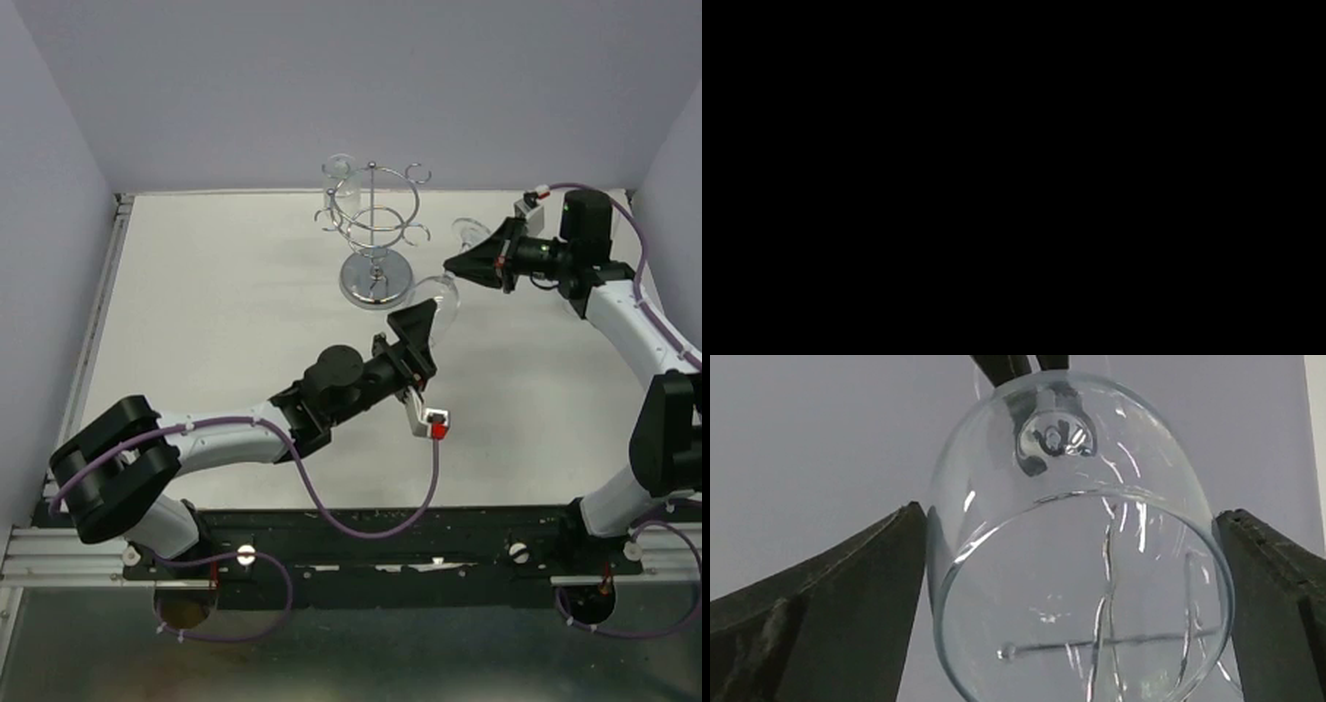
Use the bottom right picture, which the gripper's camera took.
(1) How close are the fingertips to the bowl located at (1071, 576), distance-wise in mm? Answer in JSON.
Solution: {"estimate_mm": 24}
